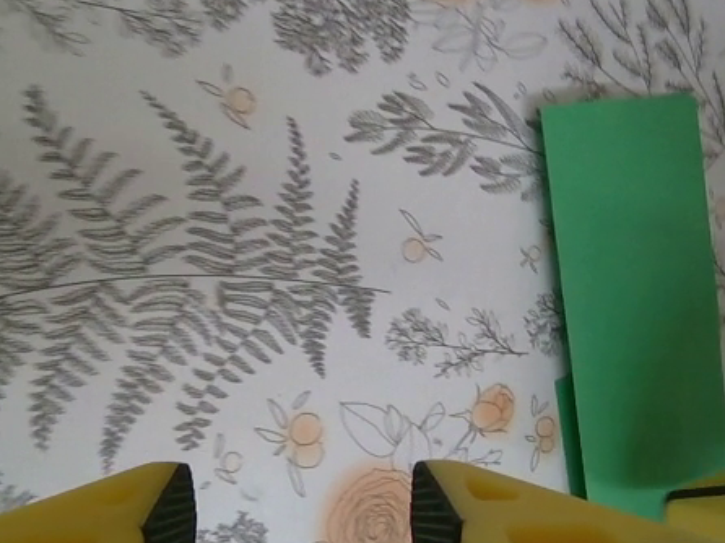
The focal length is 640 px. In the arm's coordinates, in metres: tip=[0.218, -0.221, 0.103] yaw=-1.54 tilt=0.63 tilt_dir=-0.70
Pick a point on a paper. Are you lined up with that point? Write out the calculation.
Paper: at (628, 304)
Where the gripper would land if it went straight down: (160, 384)
Offset right in the picture ≈ 0.172 m
Offset up in the picture ≈ 0.015 m
Picture right, in the arm's axes = (cos(yaw), sin(yaw)) = (cos(-1.54), sin(-1.54)) = (0.031, -1.000)
Picture up, in the arm's axes = (-sin(yaw), cos(yaw)) = (1.000, 0.031)
Move = offset right × picture right + offset up × picture up = 0.172 × (0.031, -1.000) + 0.015 × (1.000, 0.031) = (0.020, -0.172) m
New position = tip + move = (0.218, -0.221) + (0.020, -0.172) = (0.238, -0.393) m
Distance to move = √(0.020² + (-0.172)²) = 0.173 m
Lined up (within 0.02 m)? 0.173 ≥ 0.02, so no
